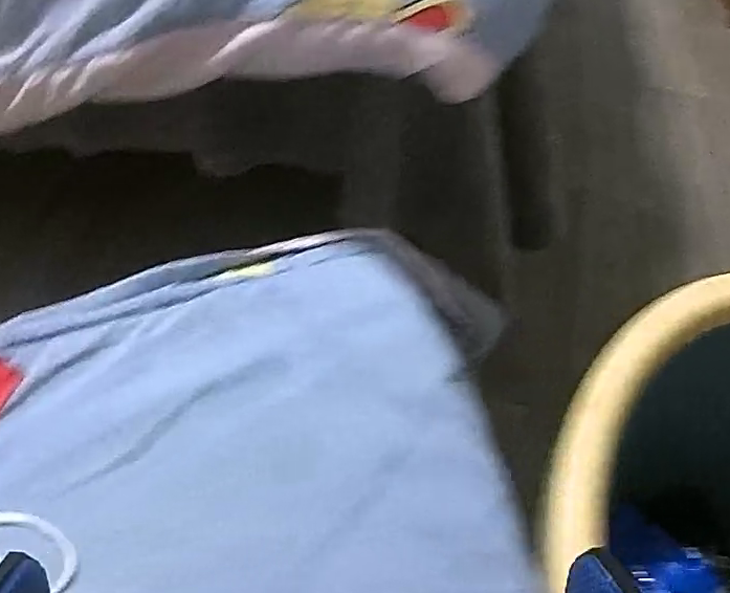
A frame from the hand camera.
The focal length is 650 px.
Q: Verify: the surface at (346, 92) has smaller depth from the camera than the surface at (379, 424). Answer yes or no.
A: No
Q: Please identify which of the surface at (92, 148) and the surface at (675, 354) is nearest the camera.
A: The surface at (675, 354)
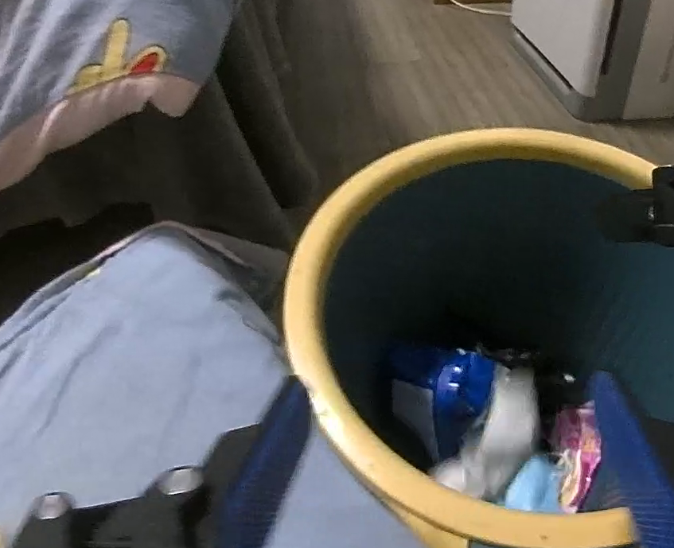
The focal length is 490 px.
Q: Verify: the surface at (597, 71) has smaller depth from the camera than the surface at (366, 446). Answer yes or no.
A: No
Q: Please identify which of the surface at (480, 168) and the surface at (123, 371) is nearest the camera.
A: The surface at (123, 371)
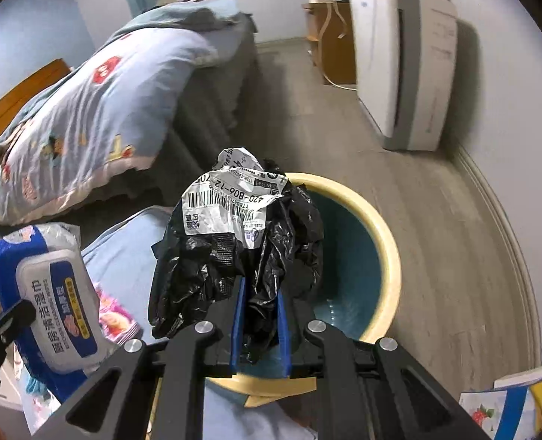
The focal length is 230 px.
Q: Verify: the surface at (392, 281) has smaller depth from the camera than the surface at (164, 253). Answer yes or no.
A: No
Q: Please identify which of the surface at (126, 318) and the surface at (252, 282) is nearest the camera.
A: The surface at (252, 282)
